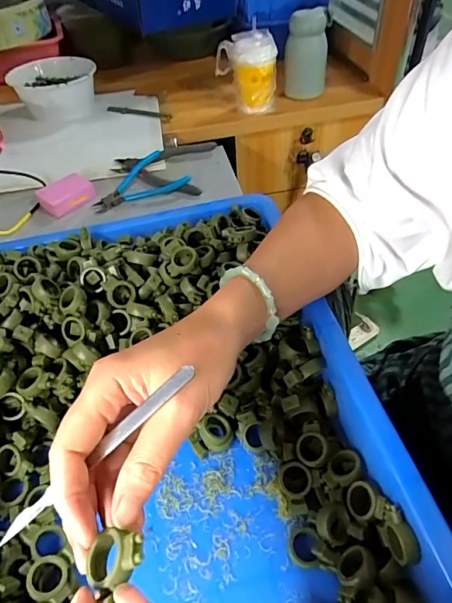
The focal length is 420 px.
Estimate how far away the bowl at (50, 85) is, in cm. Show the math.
Endpoints: (5, 83), (94, 83)
Real size ≈ 18.1 cm
Size in the image = 94 - 5 = 89 px
Depth = focal length * real size / size in the image = 420 * 18.1 / 89 = 85.4 cm
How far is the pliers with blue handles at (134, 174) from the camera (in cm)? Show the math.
Endpoints: (93, 206), (190, 178)
Real size ≈ 16.1 cm
Size in the image = sqrt((190 - 93)^2 + (206 - 178)^2) = 101 px
Depth = focal length * real size / size in the image = 420 * 16.1 / 101 = 67.0 cm
